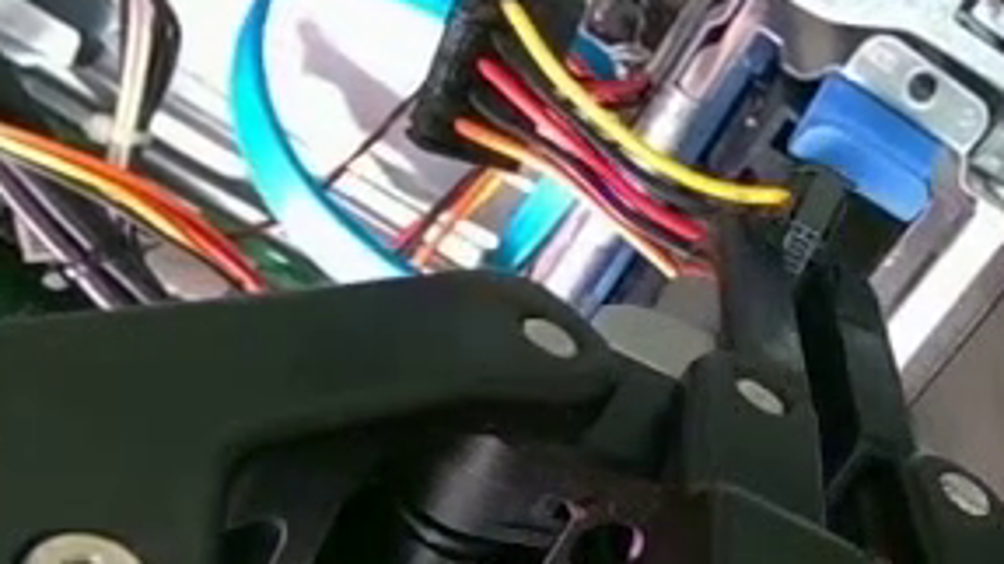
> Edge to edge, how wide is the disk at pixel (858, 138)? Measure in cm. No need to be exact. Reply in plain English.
Side to side, the width of the disk at pixel (858, 138) is about 1 centimeter.
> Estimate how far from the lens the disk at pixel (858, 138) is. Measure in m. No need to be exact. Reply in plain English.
Relative to the camera, the disk at pixel (858, 138) sits at a depth of 0.16 meters.
